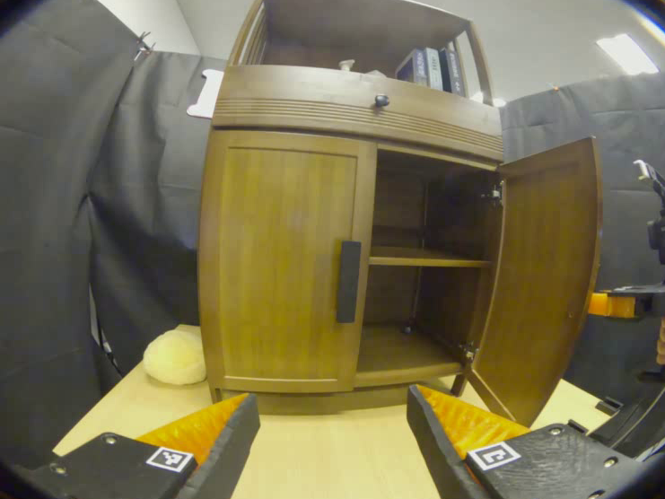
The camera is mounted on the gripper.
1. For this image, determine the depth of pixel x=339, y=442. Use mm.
475 mm.
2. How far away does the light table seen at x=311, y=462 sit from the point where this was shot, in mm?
407 mm.
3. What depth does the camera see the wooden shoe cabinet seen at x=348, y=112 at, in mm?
453 mm.
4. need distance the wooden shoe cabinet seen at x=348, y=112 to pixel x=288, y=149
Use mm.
134 mm.
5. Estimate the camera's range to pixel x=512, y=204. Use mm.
469 mm.
